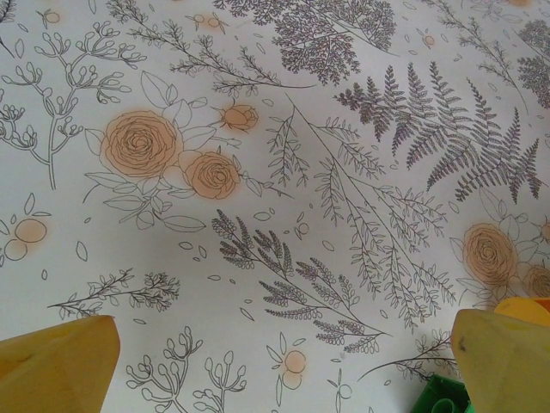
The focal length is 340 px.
- fingertip-to-green brick at pixel <443, 397> displacement: right: 8 cm, down: 9 cm, forward: 4 cm
